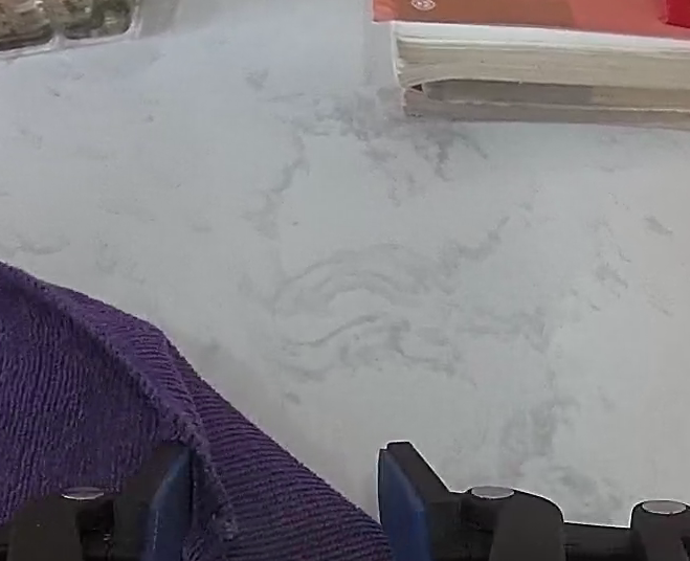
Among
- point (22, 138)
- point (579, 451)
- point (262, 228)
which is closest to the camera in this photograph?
point (579, 451)

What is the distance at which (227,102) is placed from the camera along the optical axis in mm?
268

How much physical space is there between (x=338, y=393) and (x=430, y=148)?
0.091 meters

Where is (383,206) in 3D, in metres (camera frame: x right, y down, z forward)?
(0.012, -0.022, 0.237)

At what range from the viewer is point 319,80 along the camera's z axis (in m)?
0.272

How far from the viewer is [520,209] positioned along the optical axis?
23.3cm

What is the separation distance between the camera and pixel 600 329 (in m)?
0.208

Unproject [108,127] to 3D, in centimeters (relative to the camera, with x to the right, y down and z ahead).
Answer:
(-8.3, -5.4, 26.5)

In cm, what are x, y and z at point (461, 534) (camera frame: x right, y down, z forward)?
(1.5, 3.1, 9.3)

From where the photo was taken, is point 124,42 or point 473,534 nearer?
point 473,534

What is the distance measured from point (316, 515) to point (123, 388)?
0.069m

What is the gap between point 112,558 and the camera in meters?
0.085

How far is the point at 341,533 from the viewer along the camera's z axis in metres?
0.155

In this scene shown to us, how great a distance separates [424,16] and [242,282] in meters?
0.101

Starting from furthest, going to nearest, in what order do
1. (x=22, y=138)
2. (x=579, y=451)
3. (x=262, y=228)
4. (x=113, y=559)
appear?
(x=22, y=138) → (x=262, y=228) → (x=579, y=451) → (x=113, y=559)

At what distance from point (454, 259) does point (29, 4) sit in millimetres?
192

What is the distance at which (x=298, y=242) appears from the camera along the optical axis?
23.1cm

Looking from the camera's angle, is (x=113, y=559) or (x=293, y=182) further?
(x=293, y=182)

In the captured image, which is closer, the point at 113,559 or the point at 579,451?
the point at 113,559

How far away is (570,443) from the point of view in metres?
0.190

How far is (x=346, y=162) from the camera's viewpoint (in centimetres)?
24.8

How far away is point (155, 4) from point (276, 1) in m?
0.052

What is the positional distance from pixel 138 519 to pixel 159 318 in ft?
0.420
